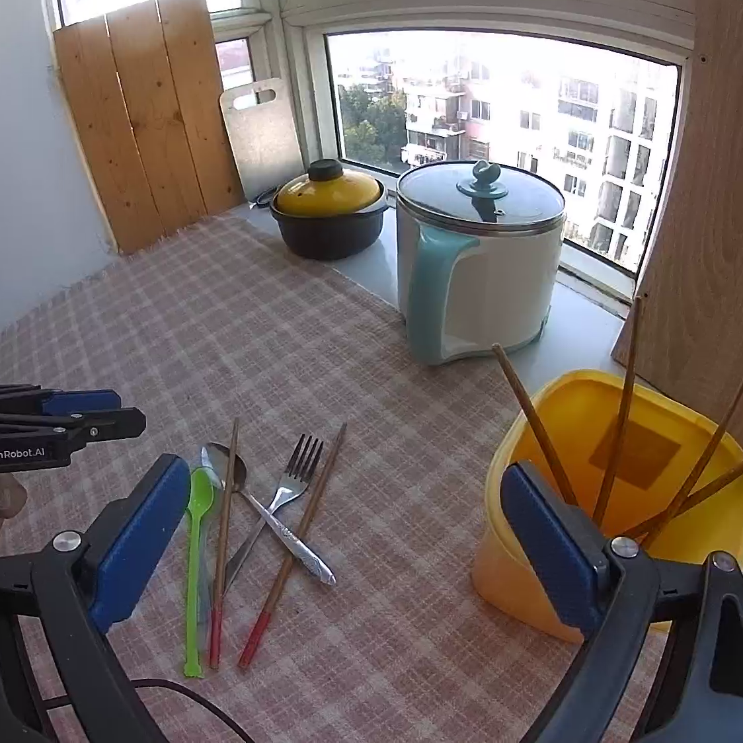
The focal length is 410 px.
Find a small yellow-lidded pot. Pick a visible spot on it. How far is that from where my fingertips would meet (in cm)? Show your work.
Where the fingertips would meet: pixel (346, 454), depth ≈ 12.9 cm
Small yellow-lidded pot: pixel (330, 213), depth ≈ 50.5 cm
Forward = object depth - fingertip depth = 50.5 - 12.9 = 37.6 cm
Right of the fingertips ≈ -1.7 cm
Down from the fingertips ≈ -20.4 cm
Total distance = sqrt(forward^2 + right^2 + down^2) = sqrt(37.6^2 + (-1.7)^2 + (-20.4)^2) = 42.8 cm
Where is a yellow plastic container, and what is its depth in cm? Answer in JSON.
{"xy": [667, 437], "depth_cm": 17.3}
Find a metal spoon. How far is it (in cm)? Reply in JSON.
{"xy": [297, 547], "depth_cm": 26.7}
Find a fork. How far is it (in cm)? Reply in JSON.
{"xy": [297, 476], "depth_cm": 32.1}
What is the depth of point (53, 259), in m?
0.58
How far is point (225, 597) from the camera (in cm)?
24.6
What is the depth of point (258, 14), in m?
0.58
